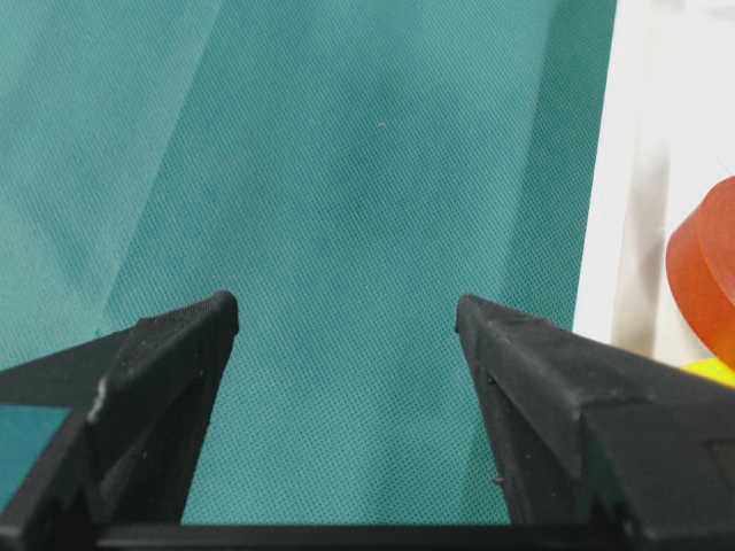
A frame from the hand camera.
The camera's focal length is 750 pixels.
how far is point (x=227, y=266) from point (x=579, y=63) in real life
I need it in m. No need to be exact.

roughly 0.15 metres

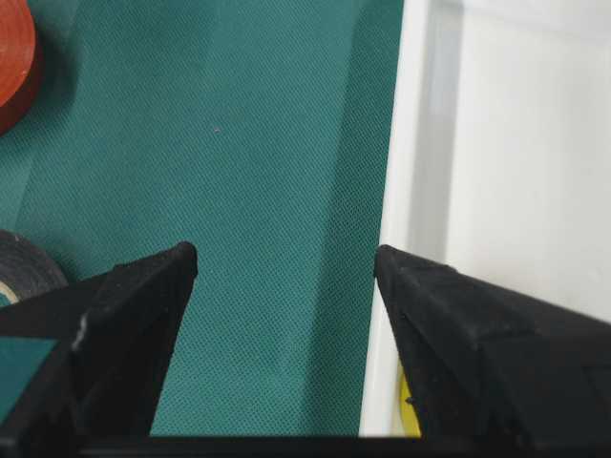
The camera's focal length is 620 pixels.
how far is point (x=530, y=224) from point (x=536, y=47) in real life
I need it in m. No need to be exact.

roughly 0.09 metres

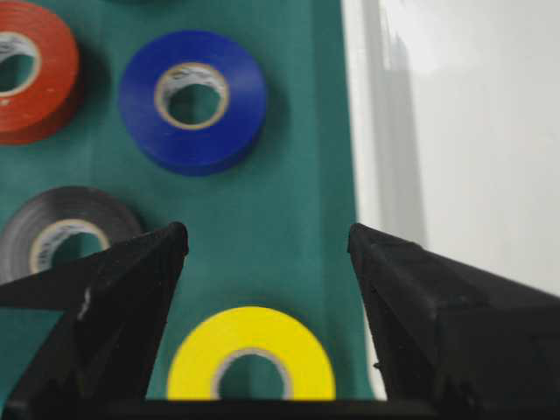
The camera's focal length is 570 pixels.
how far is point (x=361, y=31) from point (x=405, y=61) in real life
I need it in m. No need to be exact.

roughly 0.05 metres

